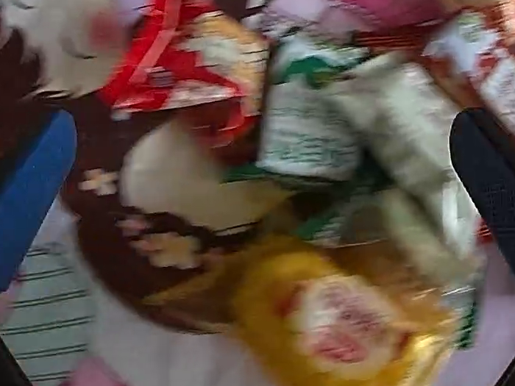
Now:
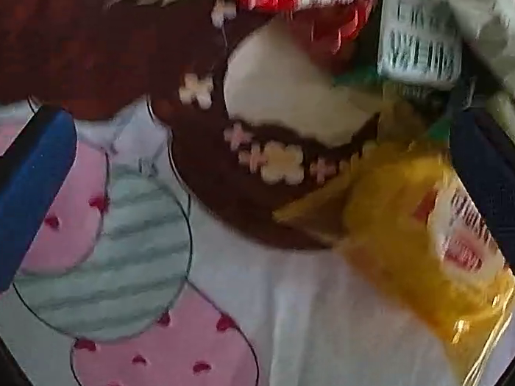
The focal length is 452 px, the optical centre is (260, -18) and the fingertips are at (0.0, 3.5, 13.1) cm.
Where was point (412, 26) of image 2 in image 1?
[300, 121]
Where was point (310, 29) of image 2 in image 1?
[204, 127]
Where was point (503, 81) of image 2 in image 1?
[392, 175]
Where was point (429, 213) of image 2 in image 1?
[294, 310]
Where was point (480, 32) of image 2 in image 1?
[370, 125]
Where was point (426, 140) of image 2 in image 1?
[298, 237]
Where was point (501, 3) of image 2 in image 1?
[392, 95]
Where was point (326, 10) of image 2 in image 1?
[207, 110]
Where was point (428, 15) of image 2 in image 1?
[319, 109]
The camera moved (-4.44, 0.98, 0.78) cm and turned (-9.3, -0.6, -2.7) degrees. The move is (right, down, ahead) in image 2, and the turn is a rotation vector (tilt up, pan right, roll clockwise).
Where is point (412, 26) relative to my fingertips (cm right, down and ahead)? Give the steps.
Match in image 1: (300, 121)
Lens distortion: small
Without the rotation = (300, 121) rotated by (9.3, 0.6, 2.7) degrees = (299, 46)
Parallax in x = 299 − 412 = -113 px
Pixels from centre = 299 − 260 = 39 px
Depth = (focal length × move right − pixels from centre × move ahead) / parallax = (452 × (-4.44) − 39 × 0.78) / (-113) = (-2006.88 − 30.42) / (-113) = -2037.3 / (-113) = 18.0 cm
Right of the camera ≈ 6.4 cm
Down from the camera ≈ 1.8 cm
From the fingertips = (right, down, depth) − fingertips = (6.4, 1.8, 18.0) − (0.0, 3.5, 13.1) = (6.4, -1.7, 4.9) cm
Between the fingers? no
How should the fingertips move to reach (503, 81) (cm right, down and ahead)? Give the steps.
Match in image 1: (392, 175)
Lens distortion: too large to triangulate
Depth by eye ≈ 15.3 cm
Right of the camera ≈ 9.4 cm
Down from the camera ≈ 3.8 cm
From the fingertips = (right, down, depth) − fingertips = (9.4, 3.8, 15.3) − (0.0, 3.5, 13.1) = (9.4, 0.3, 2.2) cm
Between the fingers? no
